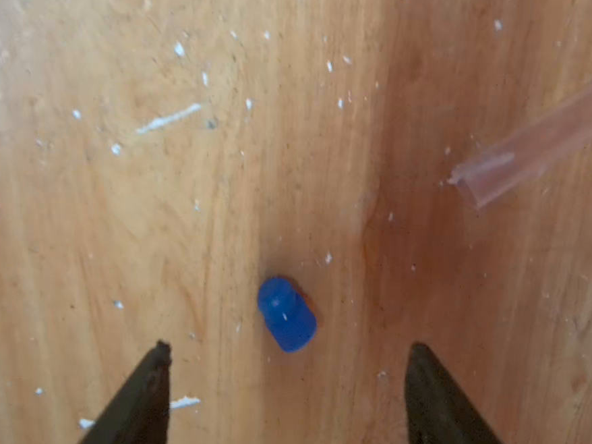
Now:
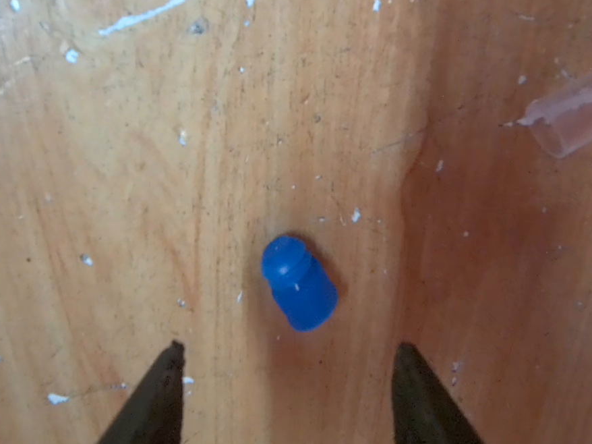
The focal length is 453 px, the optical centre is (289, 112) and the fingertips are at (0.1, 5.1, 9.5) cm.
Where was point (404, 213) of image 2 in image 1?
[365, 254]
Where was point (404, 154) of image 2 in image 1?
[363, 209]
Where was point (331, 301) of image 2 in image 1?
[311, 327]
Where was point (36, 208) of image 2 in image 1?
[81, 265]
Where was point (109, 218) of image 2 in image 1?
[138, 270]
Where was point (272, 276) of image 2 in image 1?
[266, 309]
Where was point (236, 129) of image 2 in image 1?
[237, 196]
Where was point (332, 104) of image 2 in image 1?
[309, 175]
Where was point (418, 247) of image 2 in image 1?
[377, 281]
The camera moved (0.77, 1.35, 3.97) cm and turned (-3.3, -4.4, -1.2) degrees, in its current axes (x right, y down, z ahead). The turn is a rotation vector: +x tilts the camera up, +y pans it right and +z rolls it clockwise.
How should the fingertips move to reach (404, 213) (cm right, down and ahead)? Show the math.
Match in image 1: (365, 254)
Lens distortion: small, but non-square pixels can throw off triangulation
Depth by eye ≈ 13.5 cm
Right of the camera ≈ 3.4 cm
Down from the camera ≈ 2.8 cm
Offset = (right, down, depth) - fingertips = (3.4, 2.8, 13.5) - (0.1, 5.1, 9.5) = (3.3, -2.3, 4.0) cm
Between the fingers? no
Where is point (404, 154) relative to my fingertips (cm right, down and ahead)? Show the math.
Match in image 1: (363, 209)
Lens distortion: small, but non-square pixels can throw off triangulation
Depth by eye ≈ 12.8 cm
Right of the camera = (x - centre x) * depth / focal length = (404 - 289) * 12.8 / 453 = 3.2 cm
Down from the camera = (y - centre y) * depth / focal length = (154 - 112) * 12.8 / 453 = 1.2 cm
Offset = (right, down, depth) - fingertips = (3.2, 1.2, 12.8) - (0.1, 5.1, 9.5) = (3.1, -3.9, 3.3) cm
Between the fingers? no
